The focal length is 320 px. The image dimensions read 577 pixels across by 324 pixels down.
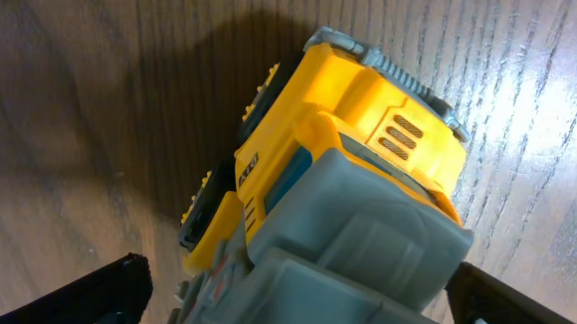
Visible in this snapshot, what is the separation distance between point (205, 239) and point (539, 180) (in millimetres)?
137

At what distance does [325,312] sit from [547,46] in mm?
120

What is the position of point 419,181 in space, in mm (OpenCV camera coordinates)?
(31, 5, 76)

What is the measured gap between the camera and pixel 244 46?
0.110 metres

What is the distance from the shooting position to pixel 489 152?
0.416ft

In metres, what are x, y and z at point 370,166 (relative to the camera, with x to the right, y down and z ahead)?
(0.017, 0.001, 0.066)

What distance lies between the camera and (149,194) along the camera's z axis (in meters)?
0.131

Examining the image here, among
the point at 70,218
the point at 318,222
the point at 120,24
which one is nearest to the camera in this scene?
the point at 318,222

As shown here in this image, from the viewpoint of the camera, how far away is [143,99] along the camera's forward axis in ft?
0.380

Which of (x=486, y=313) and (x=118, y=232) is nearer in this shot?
(x=486, y=313)

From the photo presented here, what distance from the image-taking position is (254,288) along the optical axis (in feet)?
0.199

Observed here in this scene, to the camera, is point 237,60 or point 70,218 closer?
point 237,60

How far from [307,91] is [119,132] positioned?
0.079m

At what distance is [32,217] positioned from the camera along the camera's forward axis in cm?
13.4

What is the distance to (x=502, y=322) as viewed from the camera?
6.9 centimetres

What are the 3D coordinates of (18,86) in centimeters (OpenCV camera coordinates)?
(-9.3, -2.6, 11.3)

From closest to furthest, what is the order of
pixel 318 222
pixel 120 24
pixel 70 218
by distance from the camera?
1. pixel 318 222
2. pixel 120 24
3. pixel 70 218

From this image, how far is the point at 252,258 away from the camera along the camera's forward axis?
64mm

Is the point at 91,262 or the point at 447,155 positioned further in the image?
the point at 91,262

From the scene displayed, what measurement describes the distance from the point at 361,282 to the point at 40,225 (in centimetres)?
13.8

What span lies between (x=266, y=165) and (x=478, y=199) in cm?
10.5

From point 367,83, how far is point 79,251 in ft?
0.458

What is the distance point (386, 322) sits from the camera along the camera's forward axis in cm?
6.4
